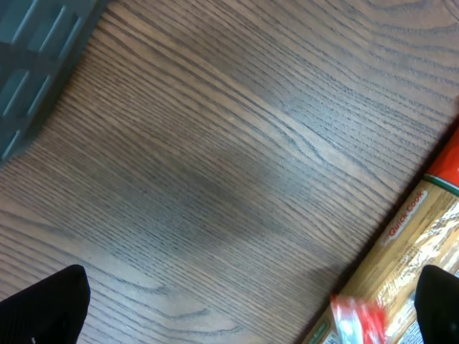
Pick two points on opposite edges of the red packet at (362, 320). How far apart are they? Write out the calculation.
Real size ~ 3.7 cm
Edge pixels: (333, 320), (385, 320)
Apparent size = 385 - 333 = 52 px
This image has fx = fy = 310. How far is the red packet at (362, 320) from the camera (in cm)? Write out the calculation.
Distance from the camera = focal length * real size / apparent size = 310 * 3.7 / 52 = 22.1 cm
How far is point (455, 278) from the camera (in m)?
0.082
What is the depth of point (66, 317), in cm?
8.2
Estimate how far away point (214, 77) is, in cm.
22.2
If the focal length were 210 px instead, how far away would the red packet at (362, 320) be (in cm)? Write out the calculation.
Distance from the camera = focal length * real size / apparent size = 210 * 3.7 / 52 = 14.9 cm
